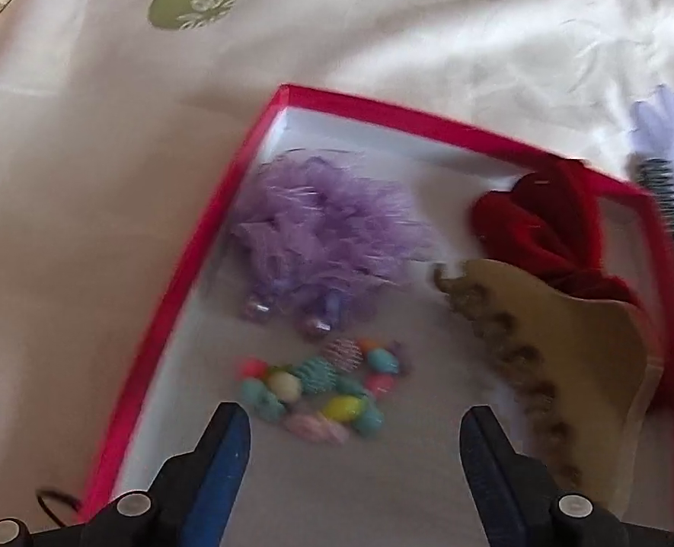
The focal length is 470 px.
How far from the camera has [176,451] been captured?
0.473 ft

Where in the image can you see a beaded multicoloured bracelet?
[324, 397]

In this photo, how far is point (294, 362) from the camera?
0.541ft

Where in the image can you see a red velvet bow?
(552, 230)

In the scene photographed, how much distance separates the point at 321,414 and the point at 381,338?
38 mm

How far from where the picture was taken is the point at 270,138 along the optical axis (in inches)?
8.58

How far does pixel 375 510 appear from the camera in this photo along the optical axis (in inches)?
5.61

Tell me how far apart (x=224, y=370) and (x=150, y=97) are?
161 millimetres

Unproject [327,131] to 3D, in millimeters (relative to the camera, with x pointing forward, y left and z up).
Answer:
(230, 5, 71)

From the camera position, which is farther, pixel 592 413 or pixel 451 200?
pixel 451 200

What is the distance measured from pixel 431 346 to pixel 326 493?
2.75 inches

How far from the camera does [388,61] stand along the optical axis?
26.0 cm

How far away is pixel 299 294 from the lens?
0.549 ft

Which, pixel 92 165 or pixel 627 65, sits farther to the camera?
pixel 627 65

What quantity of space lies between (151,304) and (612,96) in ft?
1.097

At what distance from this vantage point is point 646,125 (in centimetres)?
29.1

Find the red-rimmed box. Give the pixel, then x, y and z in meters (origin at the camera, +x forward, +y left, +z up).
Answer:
(164,321), at (0.146, 0.057, -0.015)

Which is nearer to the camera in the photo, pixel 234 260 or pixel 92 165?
pixel 234 260

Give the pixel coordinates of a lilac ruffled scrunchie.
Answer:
[324,237]

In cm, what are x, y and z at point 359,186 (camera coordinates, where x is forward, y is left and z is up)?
(18.9, -0.9, 3.6)

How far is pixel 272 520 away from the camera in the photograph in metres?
0.136
